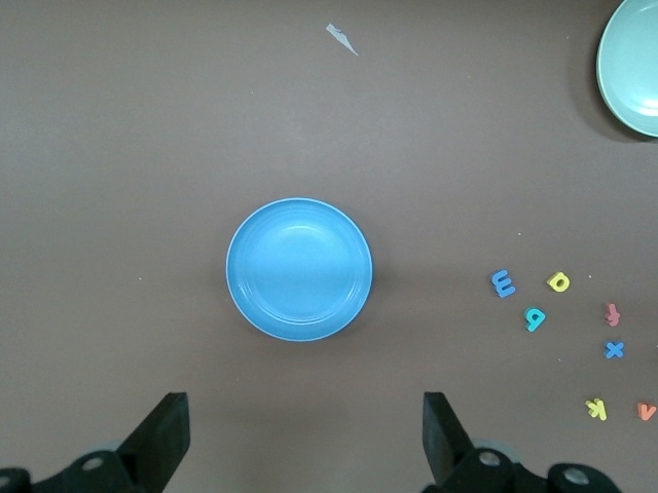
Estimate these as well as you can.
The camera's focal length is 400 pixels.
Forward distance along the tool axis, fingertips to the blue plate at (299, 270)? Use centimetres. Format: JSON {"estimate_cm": 39.6}
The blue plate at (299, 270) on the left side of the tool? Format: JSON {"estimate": true}
